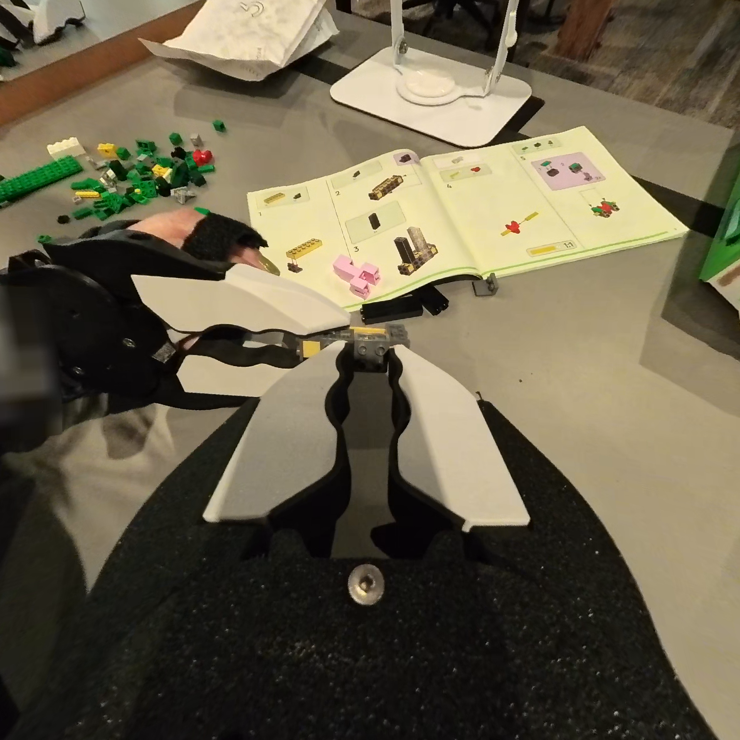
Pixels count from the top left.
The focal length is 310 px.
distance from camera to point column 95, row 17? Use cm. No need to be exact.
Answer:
~45 cm
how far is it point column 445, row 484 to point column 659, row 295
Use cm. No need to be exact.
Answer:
~31 cm
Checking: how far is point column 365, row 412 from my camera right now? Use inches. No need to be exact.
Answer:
~9 in
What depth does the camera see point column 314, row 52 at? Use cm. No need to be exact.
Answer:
~46 cm
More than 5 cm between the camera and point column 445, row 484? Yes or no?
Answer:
Yes
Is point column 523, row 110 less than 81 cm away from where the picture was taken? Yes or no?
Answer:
Yes
